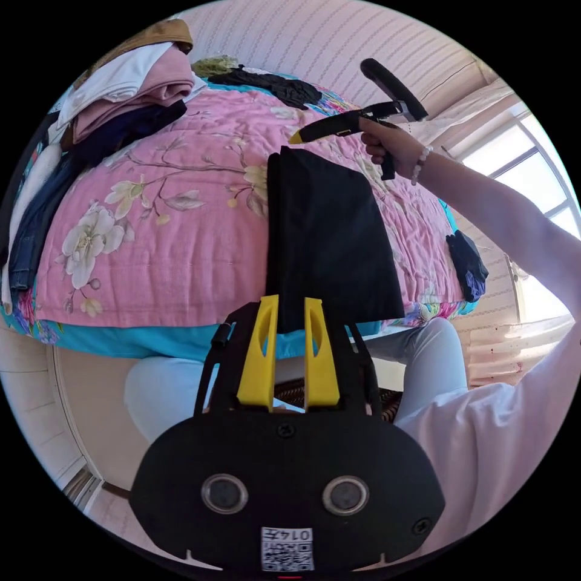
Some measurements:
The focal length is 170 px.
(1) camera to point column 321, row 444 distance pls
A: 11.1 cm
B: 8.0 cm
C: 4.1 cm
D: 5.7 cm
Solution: C
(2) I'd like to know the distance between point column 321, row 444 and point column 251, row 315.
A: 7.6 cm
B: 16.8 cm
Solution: A
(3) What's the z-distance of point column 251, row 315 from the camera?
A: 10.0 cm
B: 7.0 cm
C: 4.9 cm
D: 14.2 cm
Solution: A
